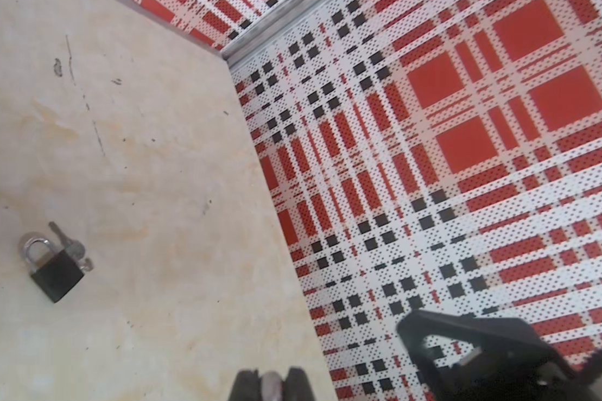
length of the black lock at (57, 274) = 5.2 cm
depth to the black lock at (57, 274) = 30.3 cm
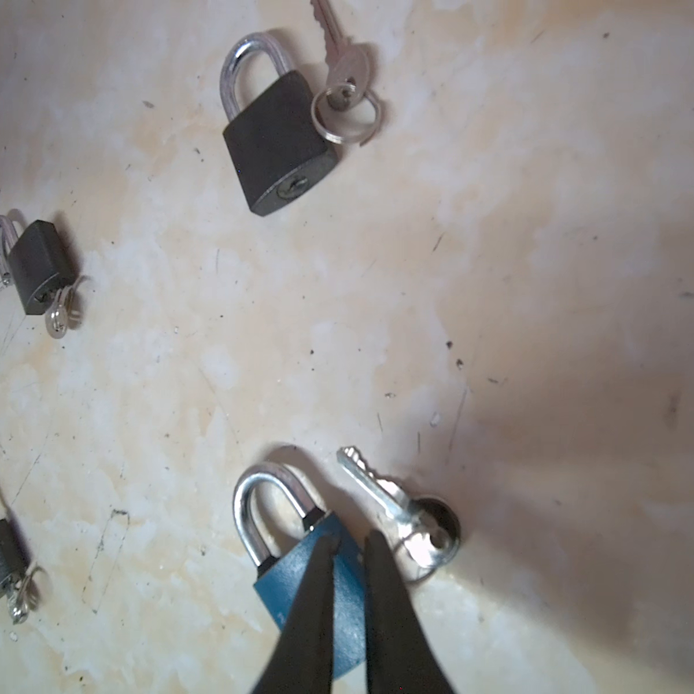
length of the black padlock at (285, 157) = 5.5 cm
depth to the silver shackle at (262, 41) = 12.7 cm
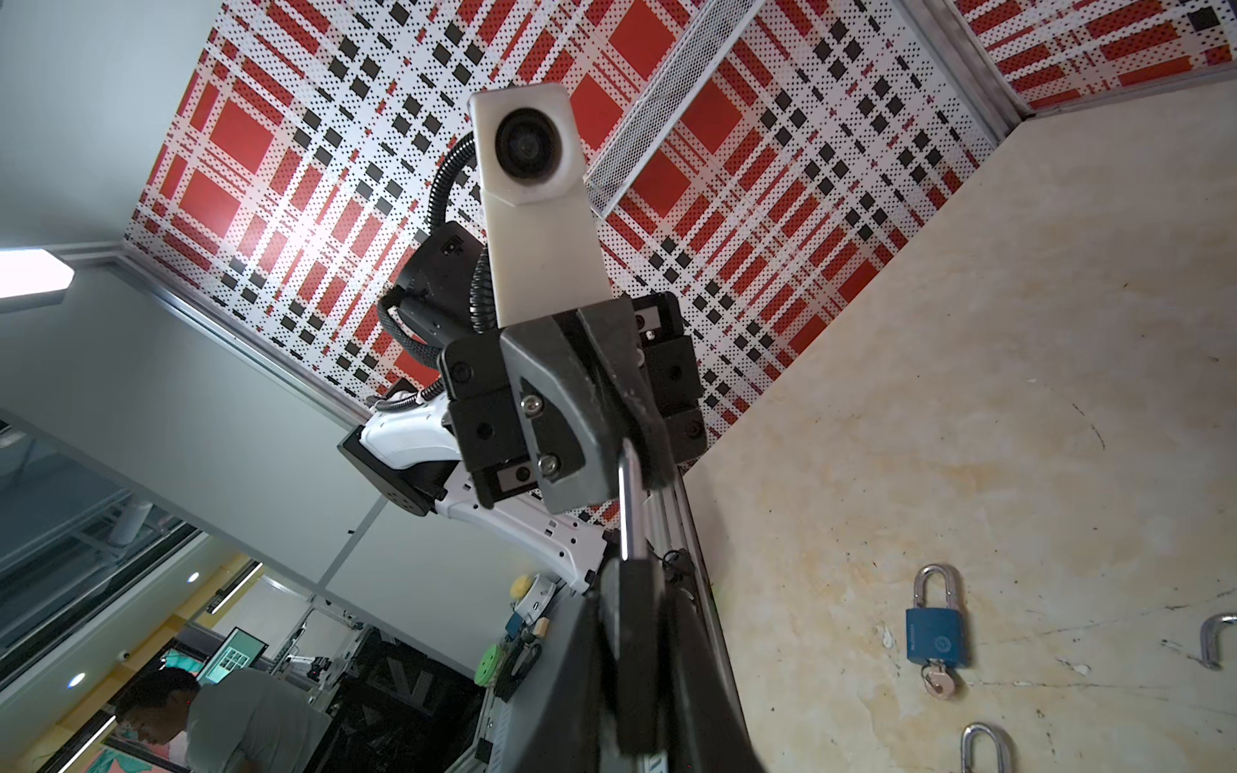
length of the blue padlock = 7.4 cm
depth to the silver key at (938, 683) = 30.5 cm
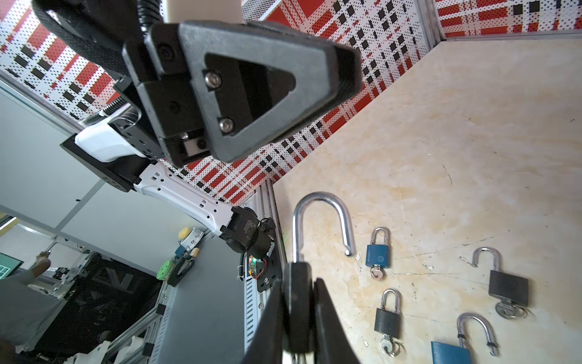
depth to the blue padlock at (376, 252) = 35.7 cm
